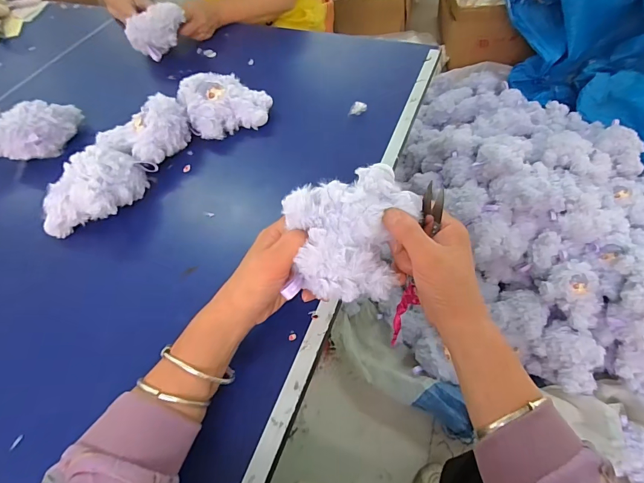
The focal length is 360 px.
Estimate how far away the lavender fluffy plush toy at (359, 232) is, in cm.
34.7
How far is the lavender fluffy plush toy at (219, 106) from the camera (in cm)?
57.4
